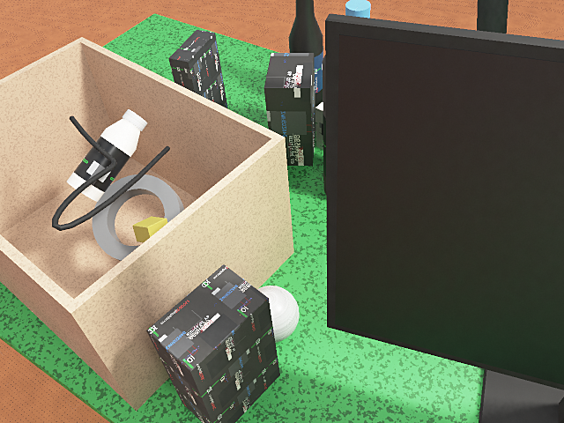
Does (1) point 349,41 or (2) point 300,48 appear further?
(2) point 300,48

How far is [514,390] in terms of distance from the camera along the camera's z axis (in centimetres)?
62.2

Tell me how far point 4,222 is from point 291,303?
490mm

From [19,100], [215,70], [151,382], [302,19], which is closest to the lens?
[151,382]

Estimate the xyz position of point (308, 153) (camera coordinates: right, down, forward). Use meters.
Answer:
(0.045, -0.096, 0.895)

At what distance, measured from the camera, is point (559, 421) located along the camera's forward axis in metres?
0.593

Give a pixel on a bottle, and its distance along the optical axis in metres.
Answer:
[116, 146], 0.677 metres

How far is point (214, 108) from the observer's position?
67.7 cm

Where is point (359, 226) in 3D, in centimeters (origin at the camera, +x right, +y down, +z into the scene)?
(6.5, 1.2, 44.8)

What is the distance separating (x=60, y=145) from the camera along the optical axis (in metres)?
0.863

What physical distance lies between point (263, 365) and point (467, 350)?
223 mm

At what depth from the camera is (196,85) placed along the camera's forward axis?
0.910 meters

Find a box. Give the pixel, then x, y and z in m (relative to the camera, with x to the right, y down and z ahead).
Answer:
[199, 67], at (-0.138, -0.241, 0.903)

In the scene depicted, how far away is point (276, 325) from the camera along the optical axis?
650 mm

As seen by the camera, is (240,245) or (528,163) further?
(240,245)

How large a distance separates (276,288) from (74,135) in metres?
0.443

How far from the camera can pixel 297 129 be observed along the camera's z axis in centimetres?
86.0

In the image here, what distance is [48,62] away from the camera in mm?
783

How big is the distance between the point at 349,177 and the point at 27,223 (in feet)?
2.117
